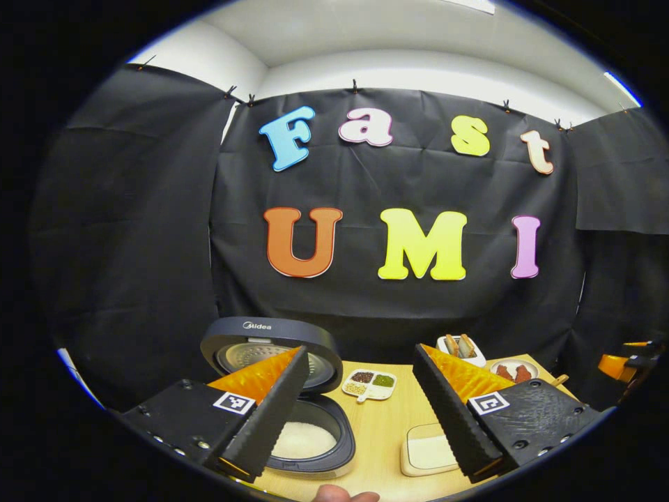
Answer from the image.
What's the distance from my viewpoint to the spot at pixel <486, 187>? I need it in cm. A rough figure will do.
71
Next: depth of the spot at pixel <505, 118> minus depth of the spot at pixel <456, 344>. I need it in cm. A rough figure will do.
16
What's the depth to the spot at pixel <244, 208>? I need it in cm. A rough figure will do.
87
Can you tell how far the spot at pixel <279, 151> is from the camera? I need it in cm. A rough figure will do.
87
